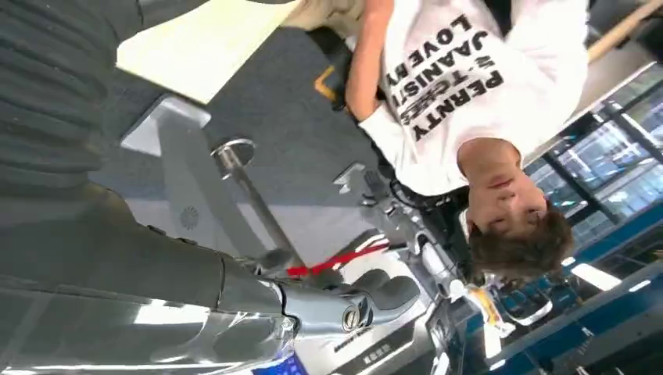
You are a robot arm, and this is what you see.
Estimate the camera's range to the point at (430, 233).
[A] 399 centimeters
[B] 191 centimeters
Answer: [B]
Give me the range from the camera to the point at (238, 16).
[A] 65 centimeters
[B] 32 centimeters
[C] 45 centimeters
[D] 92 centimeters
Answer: [C]
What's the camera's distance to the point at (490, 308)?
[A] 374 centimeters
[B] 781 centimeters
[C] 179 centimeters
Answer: [C]
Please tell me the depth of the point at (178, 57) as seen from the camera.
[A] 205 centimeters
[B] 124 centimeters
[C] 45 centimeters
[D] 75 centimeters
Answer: [C]
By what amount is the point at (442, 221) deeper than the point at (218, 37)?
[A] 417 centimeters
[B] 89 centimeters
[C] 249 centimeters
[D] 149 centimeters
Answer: [D]
